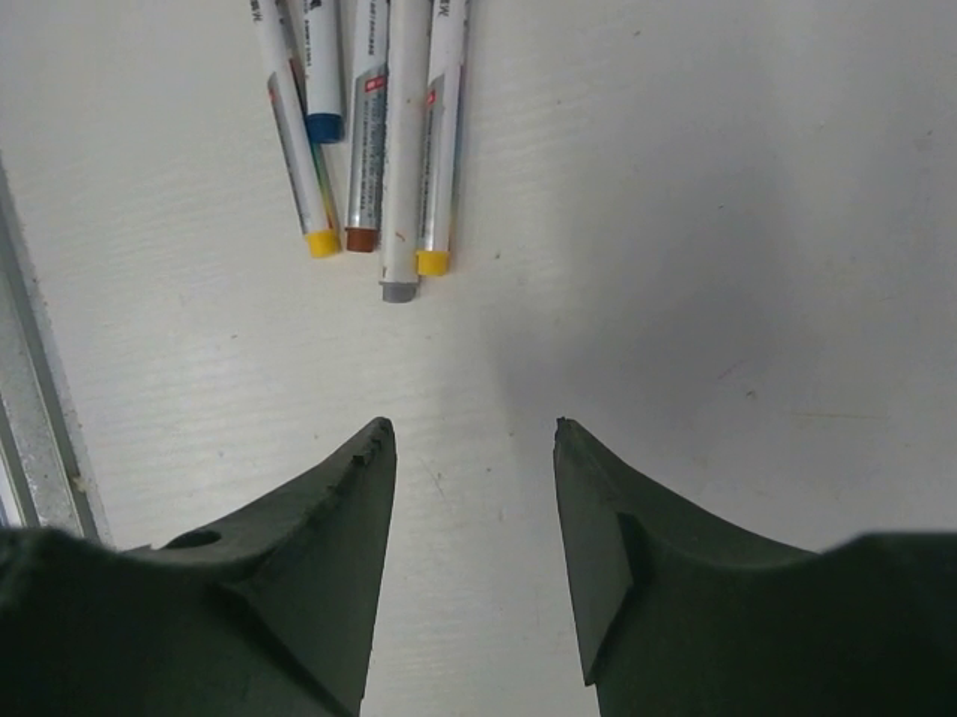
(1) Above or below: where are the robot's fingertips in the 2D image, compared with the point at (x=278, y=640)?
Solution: In the 2D image, the robot's fingertips are above the point at (x=278, y=640).
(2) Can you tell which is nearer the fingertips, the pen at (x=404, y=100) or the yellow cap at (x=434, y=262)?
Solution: Should be the yellow cap.
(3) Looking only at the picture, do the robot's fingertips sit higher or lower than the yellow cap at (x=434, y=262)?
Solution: In the picture, the robot's fingertips appear lower than the yellow cap at (x=434, y=262).
